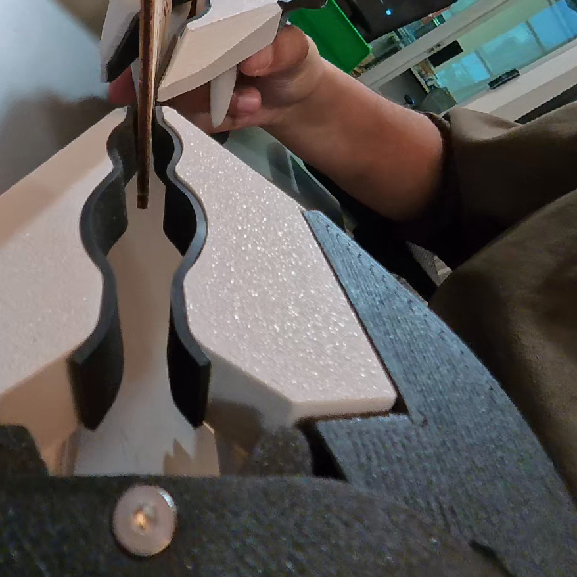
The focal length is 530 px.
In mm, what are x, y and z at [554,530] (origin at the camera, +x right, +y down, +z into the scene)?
(25, 22, 69)

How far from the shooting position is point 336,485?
0.203 ft

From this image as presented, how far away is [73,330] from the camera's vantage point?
2.80 inches

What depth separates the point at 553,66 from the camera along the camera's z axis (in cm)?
292.3

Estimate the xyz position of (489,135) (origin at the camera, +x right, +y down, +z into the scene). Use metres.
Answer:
(0.153, -0.126, 0.452)

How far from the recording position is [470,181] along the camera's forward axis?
0.46 metres

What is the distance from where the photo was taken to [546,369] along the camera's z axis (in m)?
0.35

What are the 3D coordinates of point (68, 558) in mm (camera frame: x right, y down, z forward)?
(-20, 24, 51)

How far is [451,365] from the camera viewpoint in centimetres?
8.1

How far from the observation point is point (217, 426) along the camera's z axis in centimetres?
8.2

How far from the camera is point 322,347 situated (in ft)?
0.26

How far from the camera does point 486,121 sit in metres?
0.47
